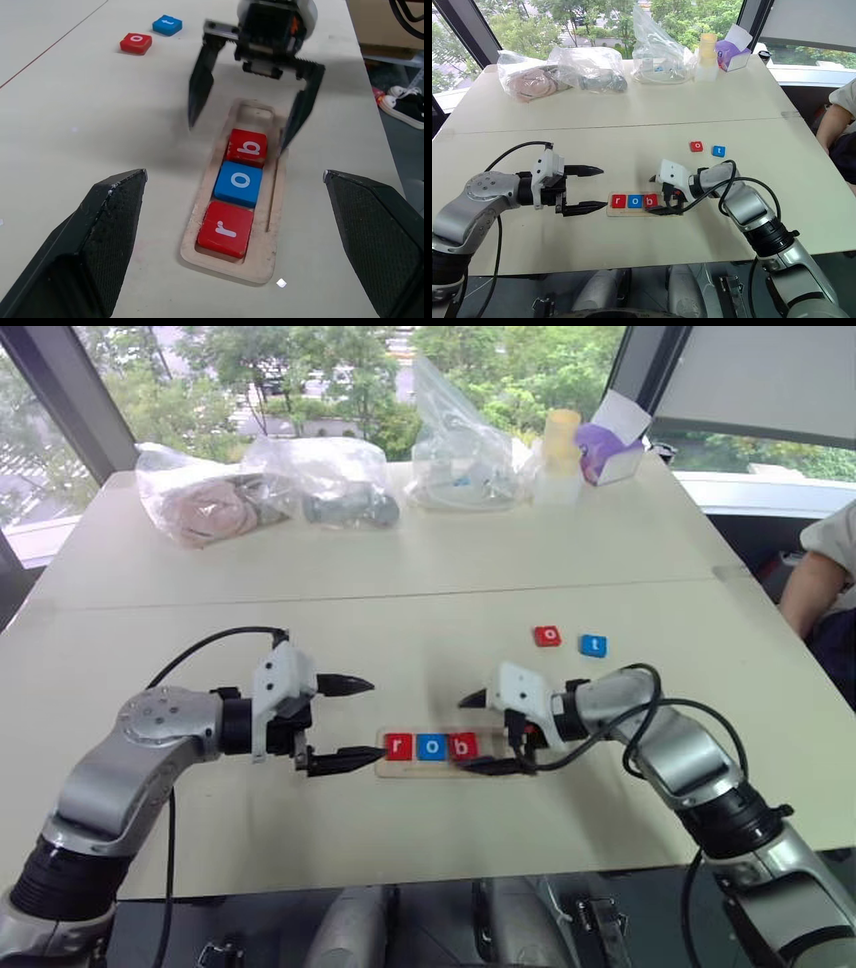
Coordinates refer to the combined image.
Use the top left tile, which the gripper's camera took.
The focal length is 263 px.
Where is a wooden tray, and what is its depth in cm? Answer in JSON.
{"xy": [230, 267], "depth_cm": 16.1}
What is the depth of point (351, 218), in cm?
8.3
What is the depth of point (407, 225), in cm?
6.3
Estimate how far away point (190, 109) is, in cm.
21.6
